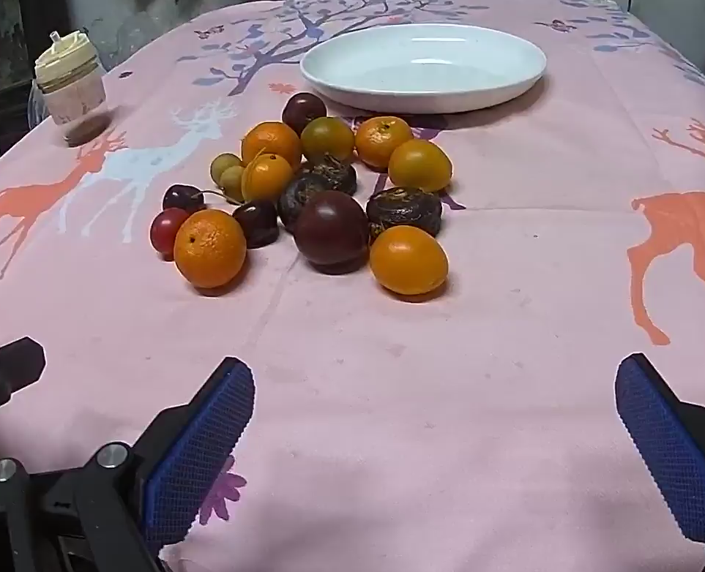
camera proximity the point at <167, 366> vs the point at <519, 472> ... The point at <519, 472>.
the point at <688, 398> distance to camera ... 15.6 cm.
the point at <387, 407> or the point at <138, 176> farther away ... The point at <138, 176>.
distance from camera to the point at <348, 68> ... 47.0 cm.
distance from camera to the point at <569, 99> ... 37.0 cm.
